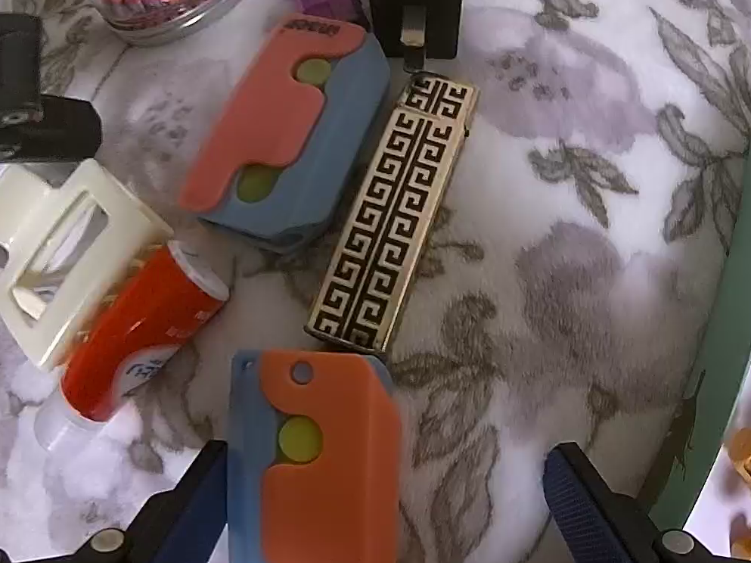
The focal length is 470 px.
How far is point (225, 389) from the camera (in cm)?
12.2
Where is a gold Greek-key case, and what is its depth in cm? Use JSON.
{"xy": [392, 214], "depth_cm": 11.3}
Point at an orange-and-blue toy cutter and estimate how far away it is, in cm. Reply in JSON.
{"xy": [316, 490], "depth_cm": 9.4}
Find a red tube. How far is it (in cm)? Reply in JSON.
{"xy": [138, 335], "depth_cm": 10.3}
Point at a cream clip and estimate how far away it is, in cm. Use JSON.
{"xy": [59, 248], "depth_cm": 10.3}
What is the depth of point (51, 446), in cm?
11.4
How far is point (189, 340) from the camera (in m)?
0.12
